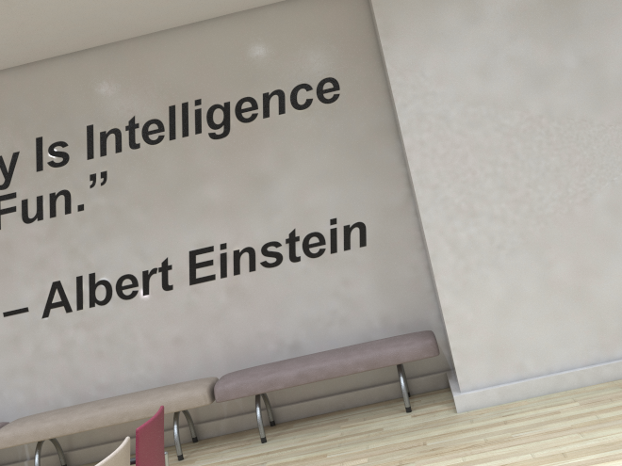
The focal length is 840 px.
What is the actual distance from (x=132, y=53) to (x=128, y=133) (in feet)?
2.28

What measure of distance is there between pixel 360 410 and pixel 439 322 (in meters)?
1.00

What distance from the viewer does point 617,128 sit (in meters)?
6.05

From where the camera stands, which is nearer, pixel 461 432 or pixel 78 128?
pixel 461 432

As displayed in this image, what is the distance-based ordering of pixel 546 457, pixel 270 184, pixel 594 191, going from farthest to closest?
pixel 270 184 → pixel 594 191 → pixel 546 457

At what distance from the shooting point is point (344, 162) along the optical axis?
7110 mm

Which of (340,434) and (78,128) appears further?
(78,128)

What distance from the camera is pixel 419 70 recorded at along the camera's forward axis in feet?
20.3

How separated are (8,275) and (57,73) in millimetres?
1819

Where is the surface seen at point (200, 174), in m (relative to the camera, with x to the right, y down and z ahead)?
(-0.95, -0.51, 7.24)

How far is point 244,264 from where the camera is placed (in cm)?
723

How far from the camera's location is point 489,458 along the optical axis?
5058mm

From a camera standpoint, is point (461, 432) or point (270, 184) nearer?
point (461, 432)

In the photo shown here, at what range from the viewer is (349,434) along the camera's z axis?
6335 mm

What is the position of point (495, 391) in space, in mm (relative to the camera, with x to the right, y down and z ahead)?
(1361, 1167, 6167)

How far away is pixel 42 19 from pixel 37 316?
8.80 feet

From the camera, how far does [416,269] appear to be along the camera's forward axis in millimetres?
7089

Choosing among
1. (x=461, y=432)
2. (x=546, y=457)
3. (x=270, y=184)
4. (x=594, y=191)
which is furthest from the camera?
(x=270, y=184)

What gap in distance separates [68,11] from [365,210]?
2.83 meters

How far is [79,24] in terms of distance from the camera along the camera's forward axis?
6.43 m

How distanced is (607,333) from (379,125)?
249cm

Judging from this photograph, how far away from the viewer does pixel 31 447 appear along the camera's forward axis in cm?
749

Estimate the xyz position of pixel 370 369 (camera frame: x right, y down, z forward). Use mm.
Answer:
(471, 1071, 6585)
